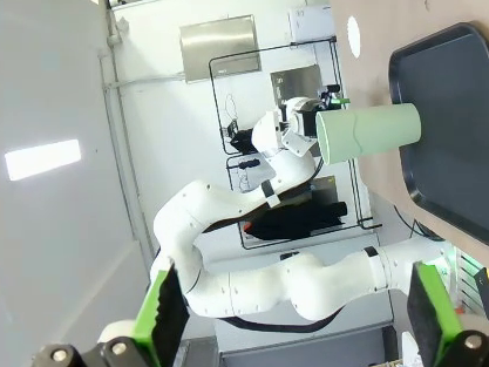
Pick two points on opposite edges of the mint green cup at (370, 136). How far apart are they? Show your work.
Real size ≈ 6.9 cm
Opposite edges: (364, 110), (374, 153)
Size in the image = √((374 − 364)² + (153 − 110)²) = 44 px
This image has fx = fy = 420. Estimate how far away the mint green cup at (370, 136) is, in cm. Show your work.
Depth = focal length × real size / size in the image = 420 × 6.9 / 44 = 65.9 cm
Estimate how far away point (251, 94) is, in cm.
423.3
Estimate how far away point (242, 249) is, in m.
4.520
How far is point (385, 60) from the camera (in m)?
0.771
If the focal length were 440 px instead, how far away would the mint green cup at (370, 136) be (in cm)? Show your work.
Depth = focal length × real size / size in the image = 440 × 6.9 / 44 = 69.0 cm
